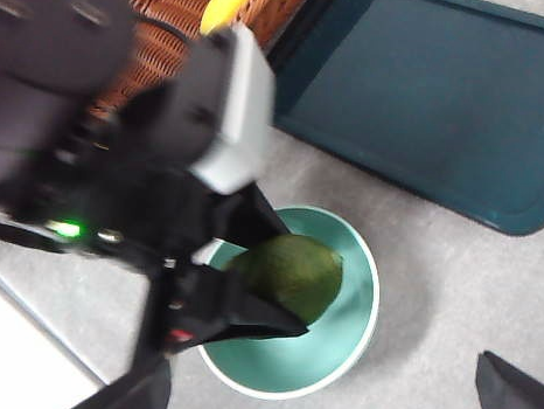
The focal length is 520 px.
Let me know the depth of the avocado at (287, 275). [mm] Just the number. 262
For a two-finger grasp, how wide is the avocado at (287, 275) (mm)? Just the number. 53
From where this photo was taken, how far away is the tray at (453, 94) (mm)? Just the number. 394
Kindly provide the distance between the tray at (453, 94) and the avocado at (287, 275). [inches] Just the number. 8.5
